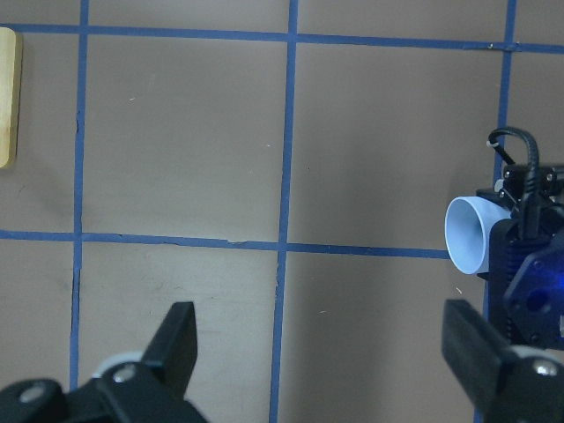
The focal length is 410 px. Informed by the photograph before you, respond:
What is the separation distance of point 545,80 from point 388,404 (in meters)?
0.407

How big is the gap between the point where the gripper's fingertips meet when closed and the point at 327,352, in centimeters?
34.4

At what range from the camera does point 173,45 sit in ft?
1.525

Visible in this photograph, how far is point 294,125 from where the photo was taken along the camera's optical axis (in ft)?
1.529

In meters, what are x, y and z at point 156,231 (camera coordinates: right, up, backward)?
(-0.153, -0.025, -0.475)

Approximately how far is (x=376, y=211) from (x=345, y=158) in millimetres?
70

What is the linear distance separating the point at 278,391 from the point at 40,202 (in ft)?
1.159

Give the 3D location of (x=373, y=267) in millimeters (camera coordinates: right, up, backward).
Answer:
(96, -66, -471)

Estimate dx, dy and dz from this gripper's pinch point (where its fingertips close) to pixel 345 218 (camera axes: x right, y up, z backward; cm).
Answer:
(5.2, 2.8, -31.0)

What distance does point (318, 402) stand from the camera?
480 millimetres

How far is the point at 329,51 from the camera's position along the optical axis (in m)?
0.461

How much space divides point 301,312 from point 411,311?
125 millimetres

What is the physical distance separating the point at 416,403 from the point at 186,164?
15.07 inches

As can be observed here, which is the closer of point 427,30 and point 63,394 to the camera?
point 63,394

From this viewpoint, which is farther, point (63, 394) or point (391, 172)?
point (391, 172)

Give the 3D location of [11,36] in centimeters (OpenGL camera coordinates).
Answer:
(-31.1, 19.4, -45.8)

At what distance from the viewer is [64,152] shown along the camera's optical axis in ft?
1.553

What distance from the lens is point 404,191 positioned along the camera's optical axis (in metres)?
0.466

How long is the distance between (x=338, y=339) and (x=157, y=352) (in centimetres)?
39.3

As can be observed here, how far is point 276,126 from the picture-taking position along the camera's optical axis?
0.467 meters

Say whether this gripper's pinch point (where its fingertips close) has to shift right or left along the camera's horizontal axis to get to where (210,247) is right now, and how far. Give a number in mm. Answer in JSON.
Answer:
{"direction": "left", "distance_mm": 102}

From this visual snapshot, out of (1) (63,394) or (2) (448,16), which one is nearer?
(1) (63,394)

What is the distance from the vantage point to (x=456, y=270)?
1.539ft

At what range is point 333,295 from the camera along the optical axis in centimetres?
47.4

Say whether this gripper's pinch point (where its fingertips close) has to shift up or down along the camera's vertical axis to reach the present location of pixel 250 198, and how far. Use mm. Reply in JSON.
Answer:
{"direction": "up", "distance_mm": 52}
